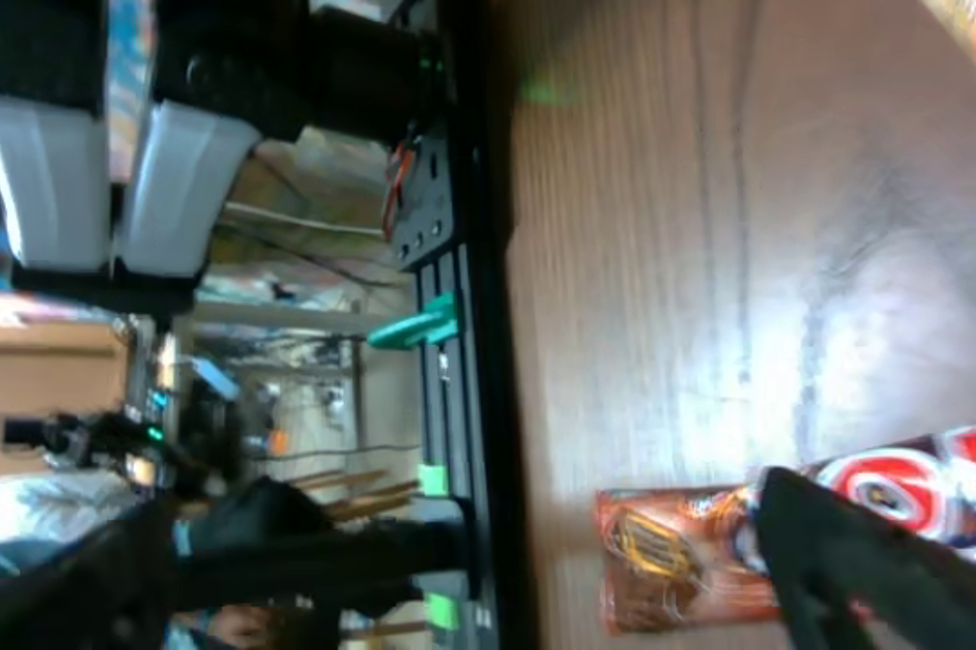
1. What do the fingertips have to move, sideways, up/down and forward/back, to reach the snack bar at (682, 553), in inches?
3.1 right, 3.2 down, 3.0 forward
